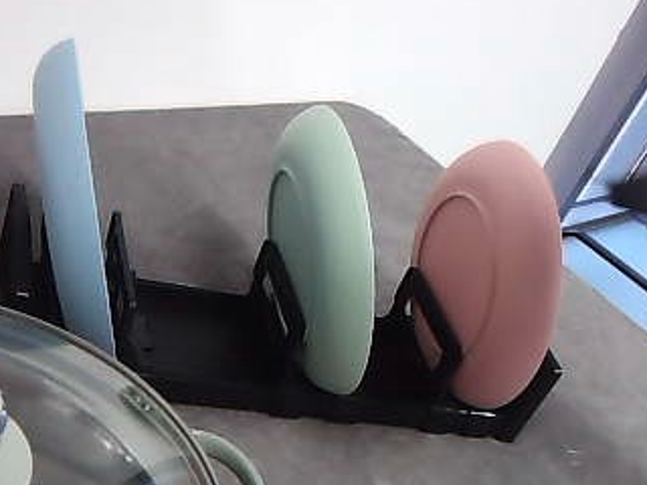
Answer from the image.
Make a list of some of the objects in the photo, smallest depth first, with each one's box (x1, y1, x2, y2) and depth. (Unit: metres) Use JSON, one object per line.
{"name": "light blue plate", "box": [32, 40, 115, 356], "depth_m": 0.496}
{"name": "green plate", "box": [267, 105, 374, 394], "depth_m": 0.564}
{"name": "pink plate", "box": [412, 141, 562, 408], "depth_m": 0.635}

